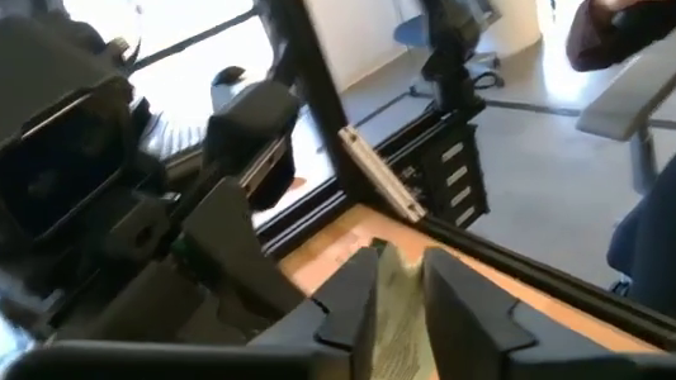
- Is it point (578, 142) or point (18, 196) that's closer to the camera? Answer in JSON.
- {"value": "point (18, 196)"}
- how about point (301, 281), is it farther than 0.2 m from the camera
Answer in JSON.
- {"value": true}
- From this vantage point, how far off is point (370, 88)? In m, please. Answer in JSON.
- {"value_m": 3.43}
- distance from point (165, 24) to point (578, 142)? In m, please. Answer in JSON.
- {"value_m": 2.79}
- Need to know the nearer one: point (656, 99) or point (157, 47). Answer in JSON.
- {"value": "point (656, 99)"}
- Tell me the distance from the camera to point (165, 24). In m, please. Answer in JSON.
- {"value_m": 2.98}
